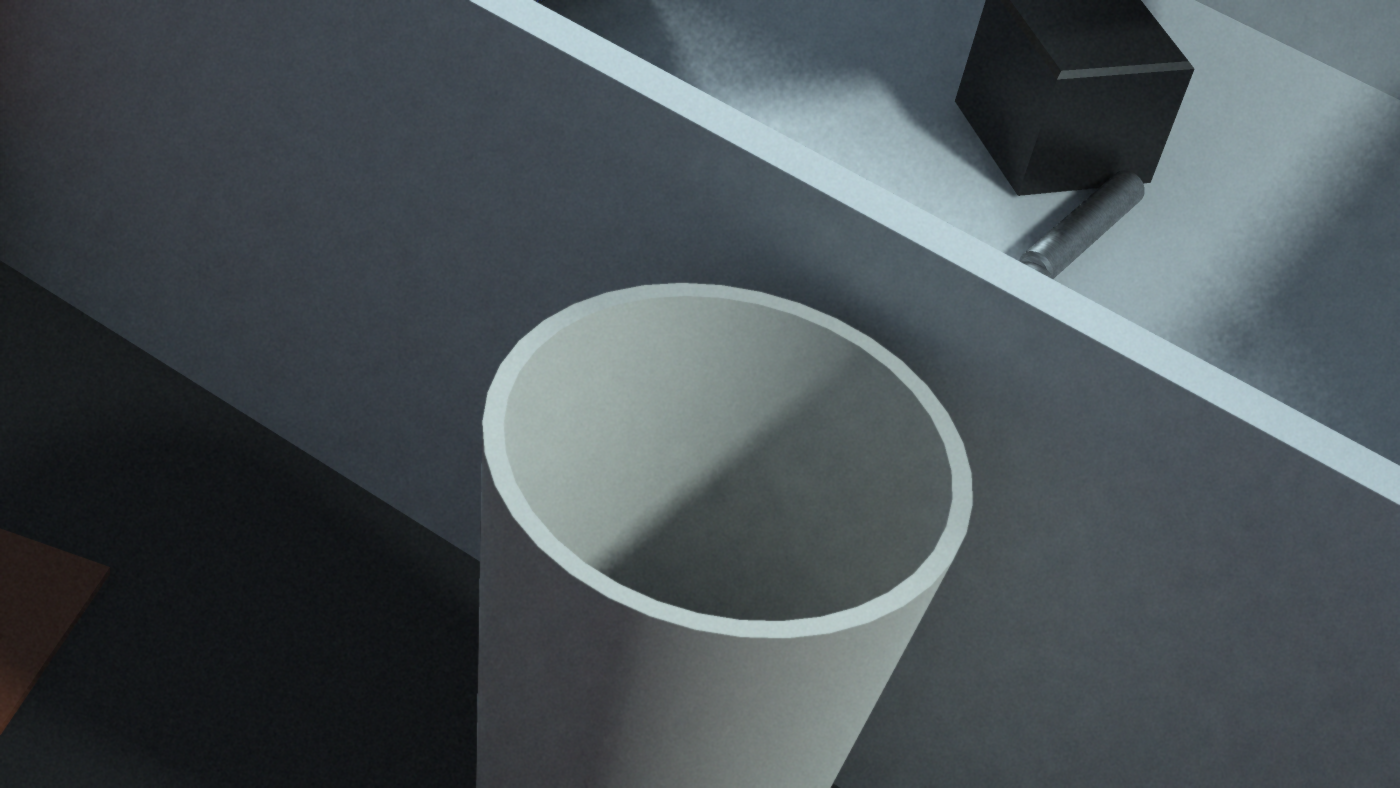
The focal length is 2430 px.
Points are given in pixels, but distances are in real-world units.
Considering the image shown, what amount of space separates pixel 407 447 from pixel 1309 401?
20.7 centimetres

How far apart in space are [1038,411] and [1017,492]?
0.055 ft

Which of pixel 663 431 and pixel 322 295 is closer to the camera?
pixel 663 431

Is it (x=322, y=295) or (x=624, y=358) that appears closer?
(x=624, y=358)

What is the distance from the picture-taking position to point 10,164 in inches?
19.06

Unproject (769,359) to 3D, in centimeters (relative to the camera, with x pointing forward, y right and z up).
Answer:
(37.9, 1.1, 0.5)

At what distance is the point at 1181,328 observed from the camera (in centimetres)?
55.2

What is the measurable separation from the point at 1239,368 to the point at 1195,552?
186 millimetres

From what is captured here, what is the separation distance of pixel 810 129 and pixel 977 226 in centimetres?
4.8

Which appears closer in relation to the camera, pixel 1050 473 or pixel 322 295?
pixel 1050 473

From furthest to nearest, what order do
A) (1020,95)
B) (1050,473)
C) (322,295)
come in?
(1020,95) → (322,295) → (1050,473)

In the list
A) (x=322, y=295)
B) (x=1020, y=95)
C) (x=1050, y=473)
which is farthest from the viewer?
(x=1020, y=95)

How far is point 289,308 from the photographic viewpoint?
1.504ft

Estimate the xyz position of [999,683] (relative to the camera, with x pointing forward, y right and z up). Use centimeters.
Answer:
(40.5, 5.0, -4.8)

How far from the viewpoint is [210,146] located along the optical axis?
0.45 m

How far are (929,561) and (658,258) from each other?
83mm

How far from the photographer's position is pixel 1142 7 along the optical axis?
57.8cm

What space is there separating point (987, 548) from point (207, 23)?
16.6cm

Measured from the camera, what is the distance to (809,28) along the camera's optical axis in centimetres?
61.3

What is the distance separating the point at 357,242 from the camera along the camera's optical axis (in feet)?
1.44

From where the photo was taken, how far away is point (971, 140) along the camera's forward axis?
590 millimetres

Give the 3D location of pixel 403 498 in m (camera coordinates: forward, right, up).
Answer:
(0.469, -0.057, -0.020)

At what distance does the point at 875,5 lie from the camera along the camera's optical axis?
626mm
